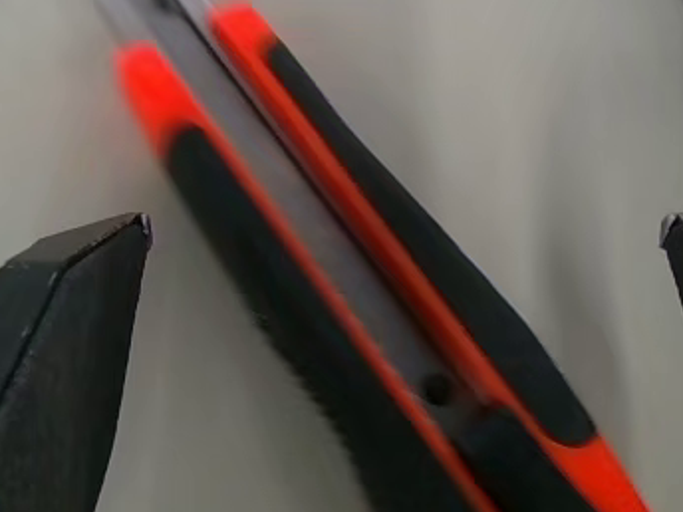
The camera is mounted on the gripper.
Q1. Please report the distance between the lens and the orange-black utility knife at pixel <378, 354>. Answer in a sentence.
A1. Seen from the camera, the orange-black utility knife at pixel <378, 354> lies at a depth of 12.2 cm.

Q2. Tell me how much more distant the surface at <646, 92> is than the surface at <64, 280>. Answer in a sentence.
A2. Along the optical axis, the surface at <646, 92> lies beyond the surface at <64, 280> by 9.0 cm.

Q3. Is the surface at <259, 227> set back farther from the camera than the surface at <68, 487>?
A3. Yes.

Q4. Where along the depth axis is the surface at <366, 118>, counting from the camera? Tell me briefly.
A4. The camera depth at the surface at <366, 118> is 14.8 cm.

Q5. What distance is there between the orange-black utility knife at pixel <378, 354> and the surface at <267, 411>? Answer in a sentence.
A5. A straight line from the orange-black utility knife at pixel <378, 354> to the surface at <267, 411> would be 1.9 cm long.

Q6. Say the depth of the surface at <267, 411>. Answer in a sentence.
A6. From the viewpoint of this photo, the surface at <267, 411> is 12.4 cm away.

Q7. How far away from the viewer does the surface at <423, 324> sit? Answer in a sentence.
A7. Relative to the camera, the surface at <423, 324> sits at a depth of 12.6 cm.

